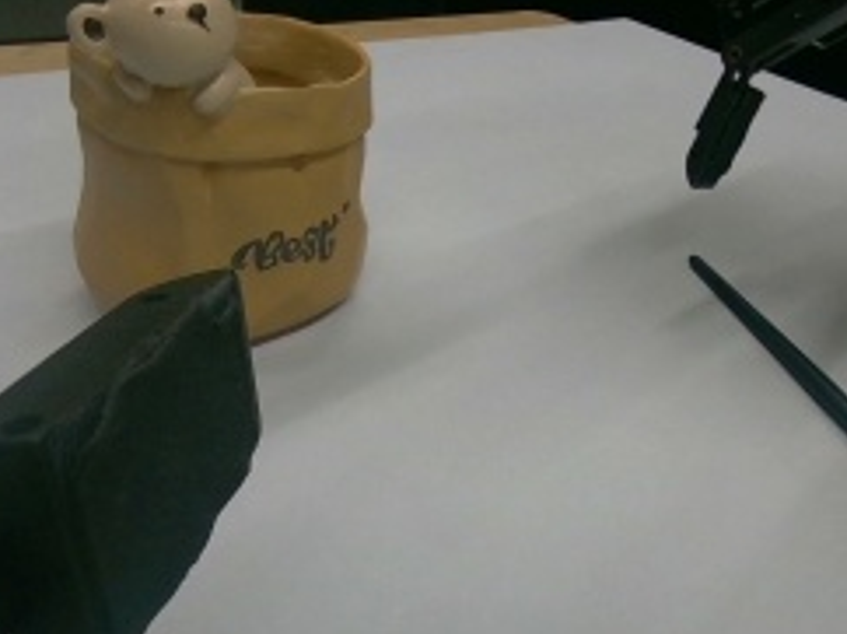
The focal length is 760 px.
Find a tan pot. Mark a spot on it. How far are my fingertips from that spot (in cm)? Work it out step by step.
Where the fingertips would meet: at (561, 307), depth ≈ 10.8 cm
Tan pot: at (225, 183), depth ≈ 19.3 cm
Ahead = object depth - fingertip depth = 19.3 - 10.8 = 8.5 cm
Right of the fingertips ≈ -8.2 cm
Down from the fingertips ≈ -3.5 cm
Straight-line distance = √(ahead² + right² + down²) = √(8.5² + (-8.2)² + (-3.5)²) = 12.3 cm
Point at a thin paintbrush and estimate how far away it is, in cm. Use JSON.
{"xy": [810, 376], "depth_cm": 26.4}
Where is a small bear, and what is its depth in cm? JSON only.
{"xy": [162, 26], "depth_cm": 16.2}
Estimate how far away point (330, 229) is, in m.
0.224
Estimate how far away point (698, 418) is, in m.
0.240
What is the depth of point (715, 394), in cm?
25.2
